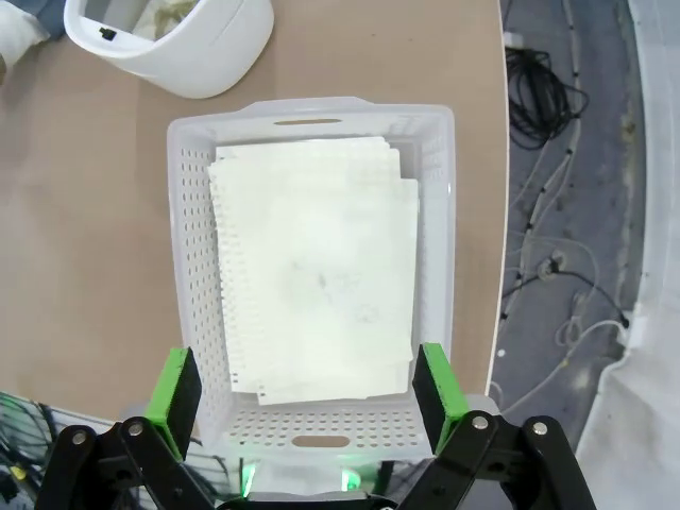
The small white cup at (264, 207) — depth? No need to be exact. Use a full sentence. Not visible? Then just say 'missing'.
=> missing
Where in the image can you see any basket? Not visible? Then just say 'missing'.
=> (196, 211)
